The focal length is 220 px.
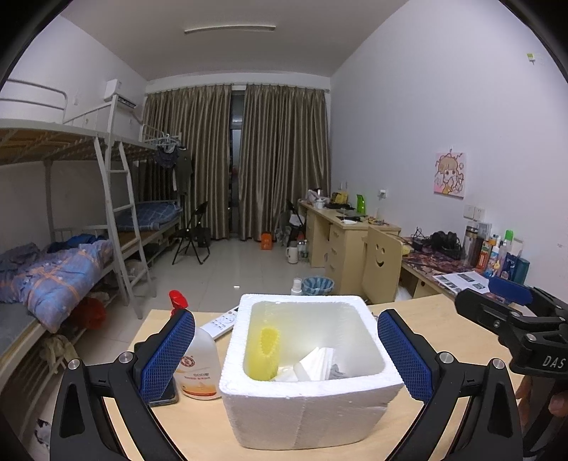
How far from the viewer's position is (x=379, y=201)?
2089 mm

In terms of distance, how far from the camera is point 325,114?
10.644 feet

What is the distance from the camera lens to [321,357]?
29.3cm

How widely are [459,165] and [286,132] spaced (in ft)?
9.250

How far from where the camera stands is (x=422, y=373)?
0.199ft

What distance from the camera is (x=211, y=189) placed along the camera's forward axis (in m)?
3.357

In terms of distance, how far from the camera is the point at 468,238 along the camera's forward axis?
2.863 feet

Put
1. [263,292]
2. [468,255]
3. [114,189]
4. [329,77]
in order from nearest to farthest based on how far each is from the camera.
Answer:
[468,255] < [263,292] < [114,189] < [329,77]

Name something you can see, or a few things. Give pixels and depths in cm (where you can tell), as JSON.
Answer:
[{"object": "white remote", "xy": [224, 321], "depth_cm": 46.2}, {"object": "dark phone", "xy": [165, 394]}, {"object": "yellow sponge", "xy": [267, 351], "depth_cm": 24.2}, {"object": "wooden table", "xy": [199, 426], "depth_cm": 22.0}, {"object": "red trigger", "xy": [178, 300], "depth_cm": 21.6}, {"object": "white foam box", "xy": [305, 415], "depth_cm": 16.0}]

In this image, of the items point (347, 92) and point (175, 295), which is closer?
point (175, 295)

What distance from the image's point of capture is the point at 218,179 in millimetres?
3336

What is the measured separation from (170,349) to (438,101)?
189.4 centimetres

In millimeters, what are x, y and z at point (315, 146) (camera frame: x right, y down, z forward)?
(503, -1678, 3383)

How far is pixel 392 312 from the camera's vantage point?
0.099 m

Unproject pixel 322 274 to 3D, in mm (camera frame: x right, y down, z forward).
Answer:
(426, 323, 2505)

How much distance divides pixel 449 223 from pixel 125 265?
9.188ft

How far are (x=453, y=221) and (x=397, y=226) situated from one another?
644 mm

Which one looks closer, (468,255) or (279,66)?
(468,255)
